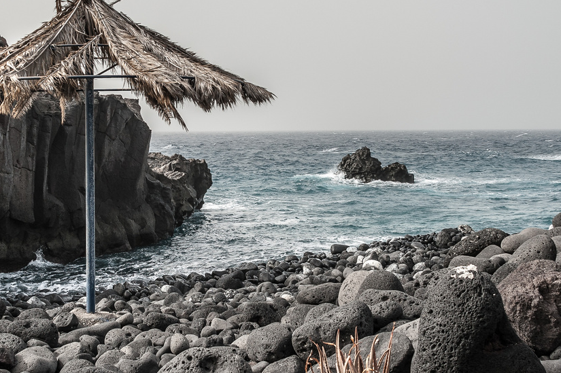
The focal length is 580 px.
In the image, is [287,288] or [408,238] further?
[408,238]

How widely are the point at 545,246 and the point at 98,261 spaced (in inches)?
478

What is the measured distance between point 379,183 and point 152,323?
2869 cm

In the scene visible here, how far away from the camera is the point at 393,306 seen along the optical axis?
231 inches

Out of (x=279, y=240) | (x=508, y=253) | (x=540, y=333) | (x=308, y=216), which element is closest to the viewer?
(x=540, y=333)

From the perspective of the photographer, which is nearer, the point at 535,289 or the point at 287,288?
the point at 535,289

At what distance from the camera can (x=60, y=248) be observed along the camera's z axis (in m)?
16.7

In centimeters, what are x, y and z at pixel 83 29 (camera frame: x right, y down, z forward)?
(-275, -218, 772)

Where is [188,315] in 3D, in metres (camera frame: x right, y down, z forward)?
(-1.38, 1.88, 8.78)

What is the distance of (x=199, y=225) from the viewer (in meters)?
22.0

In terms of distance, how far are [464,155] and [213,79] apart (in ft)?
189

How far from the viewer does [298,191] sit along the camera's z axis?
31406 millimetres

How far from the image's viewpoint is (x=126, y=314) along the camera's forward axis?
831 centimetres

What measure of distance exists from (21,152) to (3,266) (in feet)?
10.00

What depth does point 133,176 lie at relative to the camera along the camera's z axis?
19.6m

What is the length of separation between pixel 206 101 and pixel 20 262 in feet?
35.4

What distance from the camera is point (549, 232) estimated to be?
9.41 metres

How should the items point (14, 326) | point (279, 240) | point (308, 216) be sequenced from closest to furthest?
1. point (14, 326)
2. point (279, 240)
3. point (308, 216)

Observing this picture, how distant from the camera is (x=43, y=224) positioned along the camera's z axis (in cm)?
1654

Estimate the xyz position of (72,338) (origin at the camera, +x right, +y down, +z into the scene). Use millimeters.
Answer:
(-2434, 1746, 6874)

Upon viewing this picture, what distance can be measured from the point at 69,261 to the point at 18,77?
420 inches

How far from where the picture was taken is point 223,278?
12031mm

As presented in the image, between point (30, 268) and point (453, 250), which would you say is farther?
point (30, 268)
